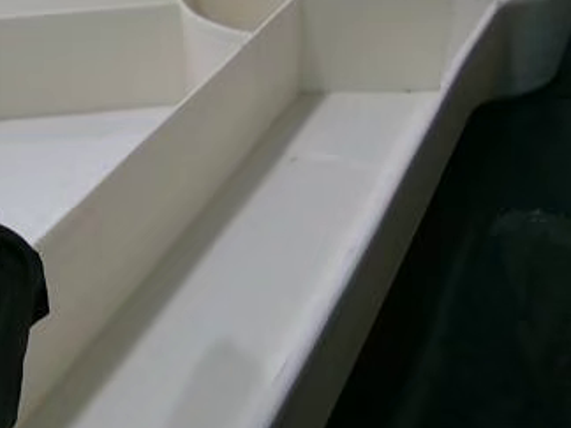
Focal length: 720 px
### In this picture, how far from the camera is the point at 133,178? Measure in mm.
166 mm

### distance the point at 64,97 and the point at 511,69
Measure in mm.
152 mm

### What's the range from the camera to the point at 337,14? Measure in mm.
239 mm

### How far is it from the point at 73,377 over to the point at 133,178? Measure in mm.
47 mm

### Tell me how far into the scene the point at 73,377 sits, measured from the camera. Measure in mm.
162 mm

### Tell me if the point at 511,69 is beyond 100 mm from the camera.
yes

### depth from camera for the point at 263,164
Measure in mm.
223 mm

